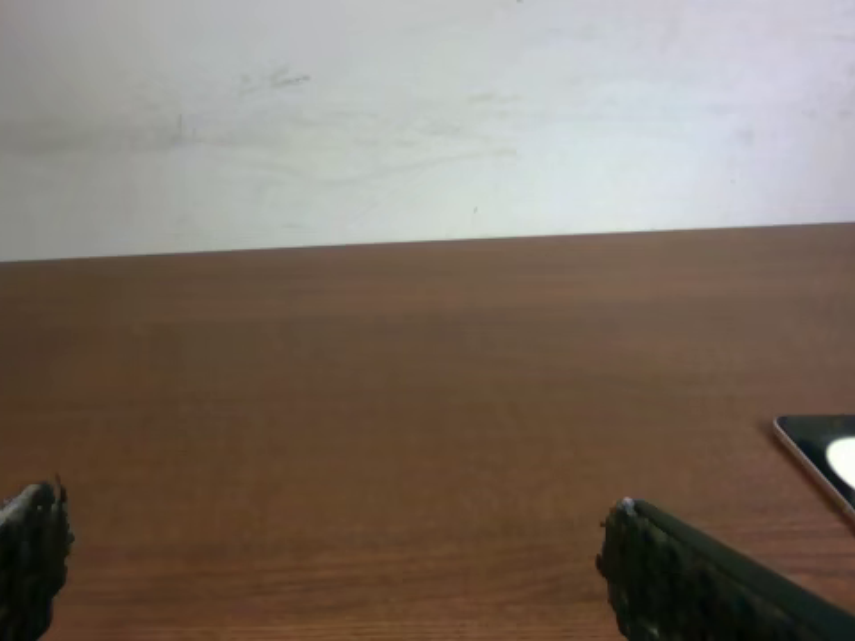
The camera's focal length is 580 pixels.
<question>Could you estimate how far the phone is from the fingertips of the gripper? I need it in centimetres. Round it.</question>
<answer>About 37 cm</answer>
